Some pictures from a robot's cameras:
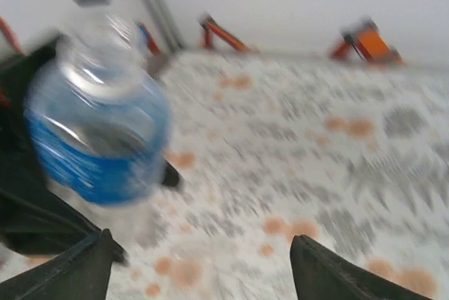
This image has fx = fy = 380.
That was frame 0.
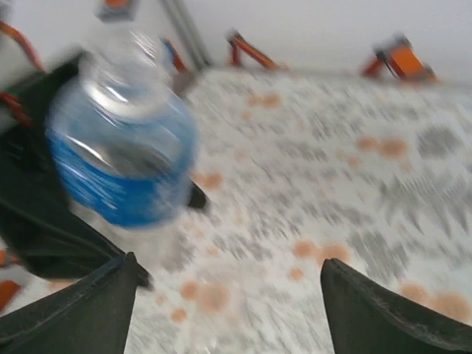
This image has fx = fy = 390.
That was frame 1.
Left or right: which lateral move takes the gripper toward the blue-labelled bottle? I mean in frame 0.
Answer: Left
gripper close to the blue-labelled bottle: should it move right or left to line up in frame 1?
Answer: Left
